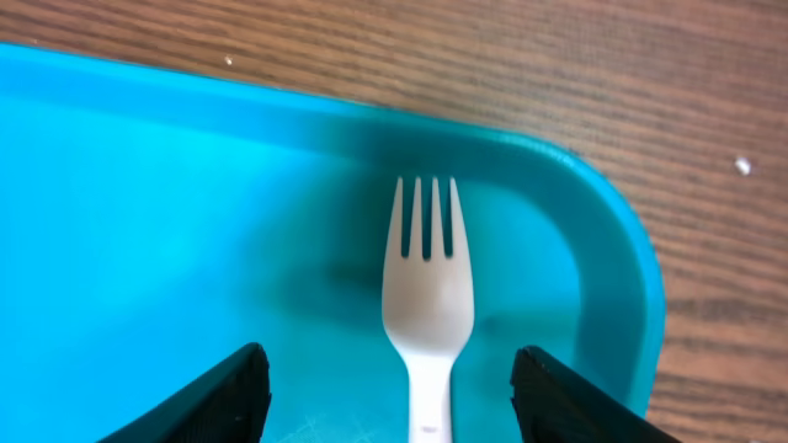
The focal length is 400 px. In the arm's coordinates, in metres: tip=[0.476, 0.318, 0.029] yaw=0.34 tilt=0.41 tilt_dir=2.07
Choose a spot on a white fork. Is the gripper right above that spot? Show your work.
White fork: at (427, 284)
Where the gripper would land: (394, 342)
Offset right in the image ≈ 0.009 m
Offset up in the image ≈ 0.016 m
Image right, in the arm's axes = (cos(yaw), sin(yaw)) = (cos(0.34), sin(0.34)) = (0.943, 0.333)
Image up, in the arm's axes = (-sin(yaw), cos(yaw)) = (-0.333, 0.943)
Move = offset right * image right + offset up * image up = 0.009 * (0.943, 0.333) + 0.016 * (-0.333, 0.943) = (0.003, 0.018) m
Goal = tip + move = (0.476, 0.318) + (0.003, 0.018) = (0.479, 0.336) m
Distance to move = sqrt(0.003^2 + 0.018^2) = 0.018 m
Lined up (within 0.02 m)? 0.018 < 0.02, so yes
